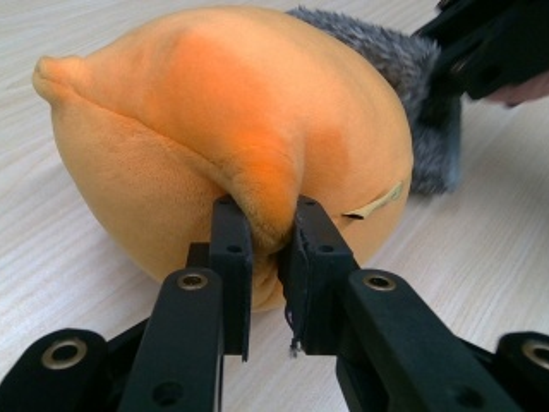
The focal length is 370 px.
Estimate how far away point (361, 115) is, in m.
0.113
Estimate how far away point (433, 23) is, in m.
0.216
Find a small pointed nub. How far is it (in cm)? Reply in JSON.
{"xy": [52, 72], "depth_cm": 11.3}
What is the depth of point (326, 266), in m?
0.076
